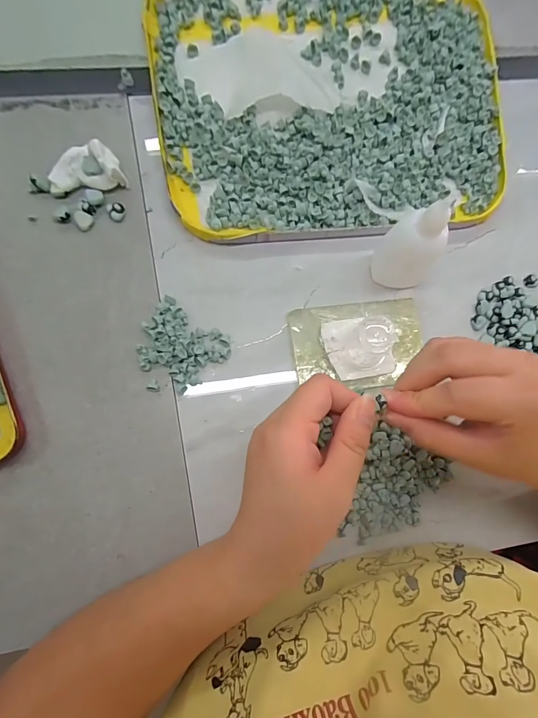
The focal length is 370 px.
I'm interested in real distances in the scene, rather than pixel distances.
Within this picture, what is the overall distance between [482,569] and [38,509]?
1.027 feet

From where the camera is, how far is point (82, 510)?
26.8 centimetres

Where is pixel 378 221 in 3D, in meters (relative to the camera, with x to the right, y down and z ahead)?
(0.090, -0.103, 0.310)

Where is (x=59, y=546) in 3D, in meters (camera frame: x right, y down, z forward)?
(-0.150, 0.139, 0.261)

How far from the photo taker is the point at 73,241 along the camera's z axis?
0.313 m

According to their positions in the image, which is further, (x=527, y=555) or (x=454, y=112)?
(x=527, y=555)

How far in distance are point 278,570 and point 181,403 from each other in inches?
6.08

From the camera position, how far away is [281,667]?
179 millimetres

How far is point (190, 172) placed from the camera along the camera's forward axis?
0.322 meters

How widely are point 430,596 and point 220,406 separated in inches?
7.86

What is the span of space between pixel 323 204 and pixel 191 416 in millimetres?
193

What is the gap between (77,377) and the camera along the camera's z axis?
29.1 cm

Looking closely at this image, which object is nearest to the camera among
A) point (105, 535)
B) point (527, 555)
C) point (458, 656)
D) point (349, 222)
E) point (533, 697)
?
point (533, 697)

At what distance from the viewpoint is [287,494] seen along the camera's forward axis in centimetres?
17.2

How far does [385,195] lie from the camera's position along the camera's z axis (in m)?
0.310

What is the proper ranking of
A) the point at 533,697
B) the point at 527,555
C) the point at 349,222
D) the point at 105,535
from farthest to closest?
the point at 527,555, the point at 349,222, the point at 105,535, the point at 533,697

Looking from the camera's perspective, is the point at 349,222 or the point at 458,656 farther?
the point at 349,222

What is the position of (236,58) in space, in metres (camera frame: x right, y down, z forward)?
(-0.020, -0.225, 0.342)

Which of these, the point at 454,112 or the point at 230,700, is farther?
the point at 454,112

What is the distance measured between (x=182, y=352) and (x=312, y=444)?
5.71 inches

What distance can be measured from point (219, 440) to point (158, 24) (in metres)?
0.316

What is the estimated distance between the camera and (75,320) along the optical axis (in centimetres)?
30.0

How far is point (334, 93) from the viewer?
33.1cm
